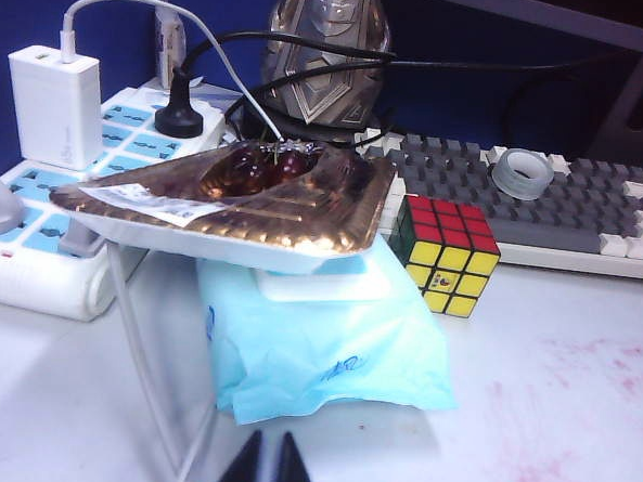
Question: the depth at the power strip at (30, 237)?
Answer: 271 mm

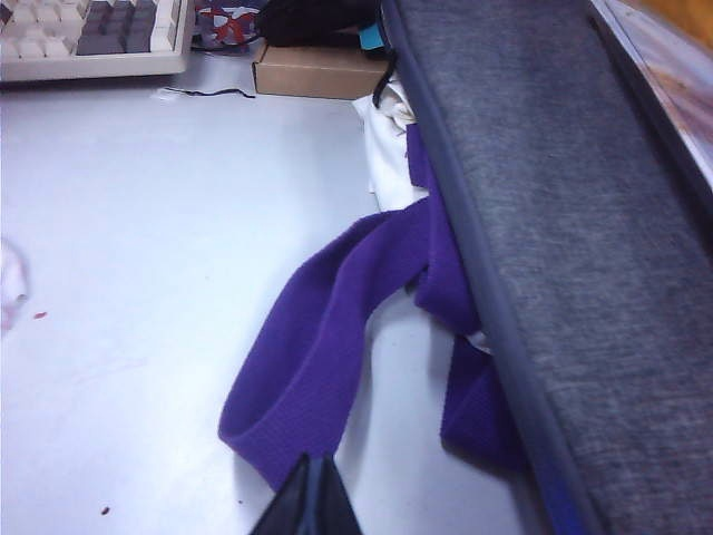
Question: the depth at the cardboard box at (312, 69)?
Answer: 448 mm

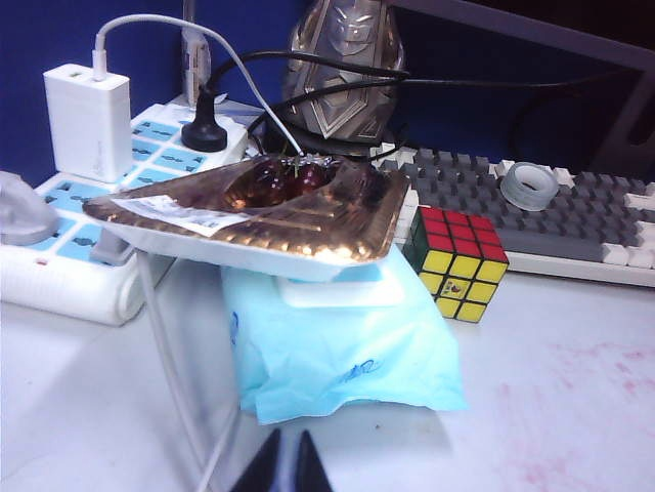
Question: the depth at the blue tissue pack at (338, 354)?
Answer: 228 mm

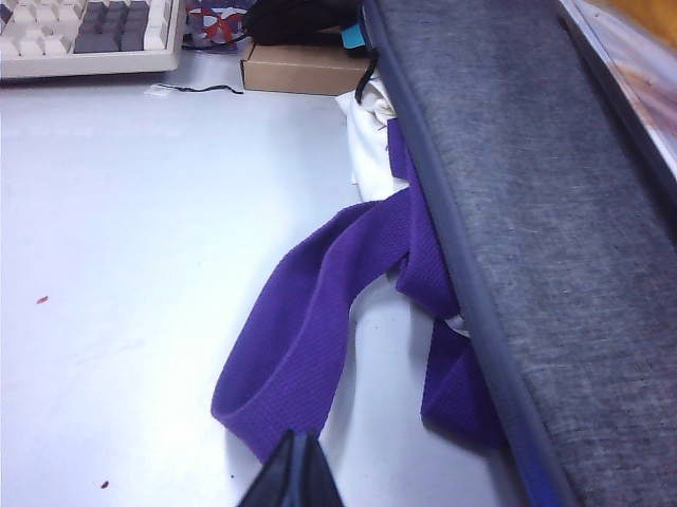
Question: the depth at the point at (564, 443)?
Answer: 134 mm

